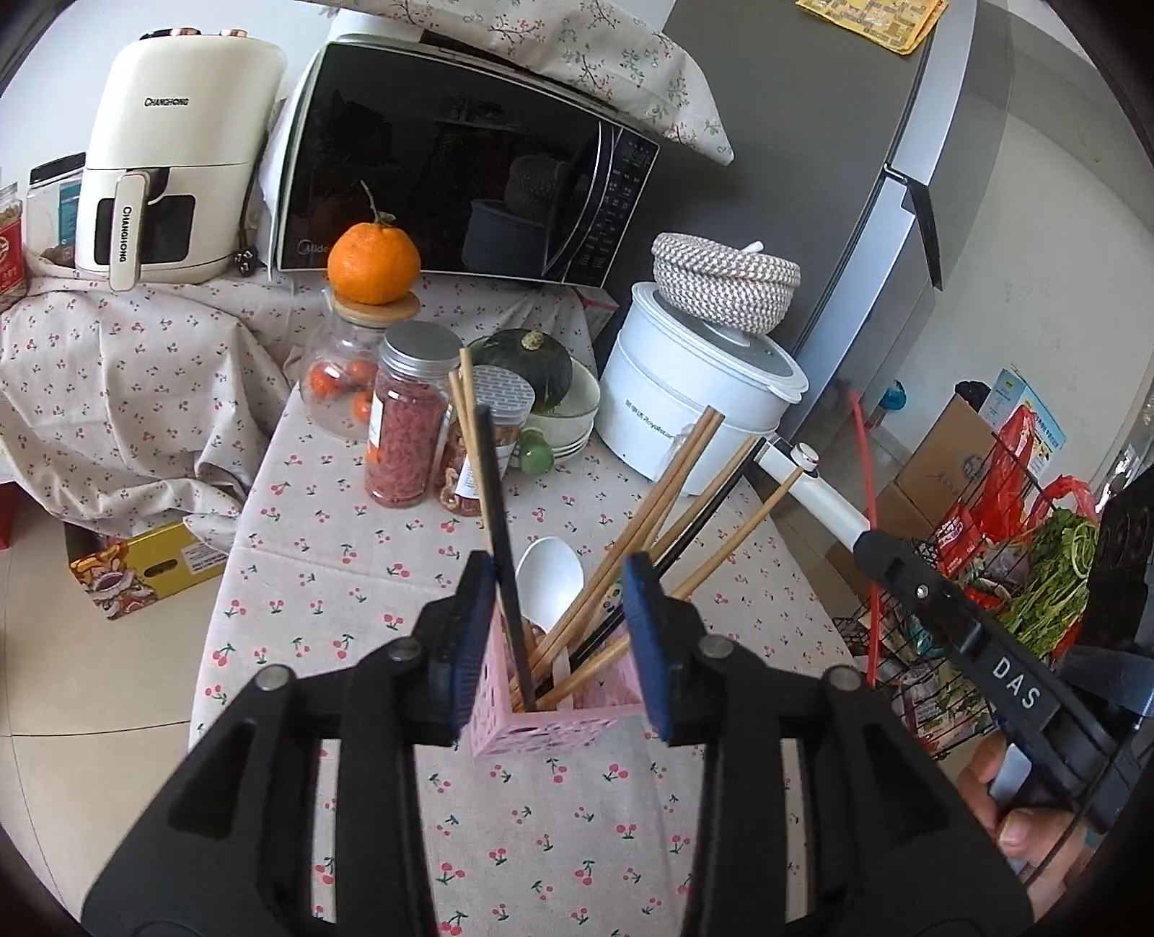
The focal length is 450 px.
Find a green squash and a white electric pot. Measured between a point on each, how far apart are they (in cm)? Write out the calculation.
Green squash: pixel (526, 352), depth ≈ 41.9 cm
White electric pot: pixel (675, 365), depth ≈ 41.8 cm
Offset in the image plane ≈ 14.5 cm
Depth offset = 41.9 - 41.8 = 0.1 cm
Straight-line distance = sqrt(offset in the image plane^2 + depth offset^2) = sqrt(14.5^2 + 0.1^2) = 14.5 cm
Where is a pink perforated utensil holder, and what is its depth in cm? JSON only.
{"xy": [598, 698], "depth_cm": 22.9}
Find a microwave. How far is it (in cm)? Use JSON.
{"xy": [503, 170], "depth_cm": 41.8}
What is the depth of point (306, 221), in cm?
33.7
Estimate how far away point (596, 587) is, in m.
0.19
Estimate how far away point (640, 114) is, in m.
0.42
